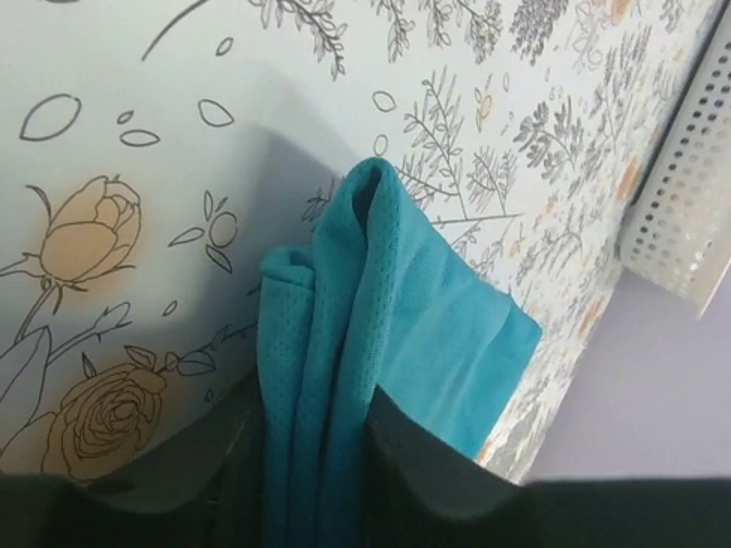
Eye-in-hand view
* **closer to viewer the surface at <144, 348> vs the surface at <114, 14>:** the surface at <114, 14>
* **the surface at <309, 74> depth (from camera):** 5 inches
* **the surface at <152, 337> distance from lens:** 4 inches
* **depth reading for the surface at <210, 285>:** 5 inches
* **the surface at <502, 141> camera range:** 9 inches
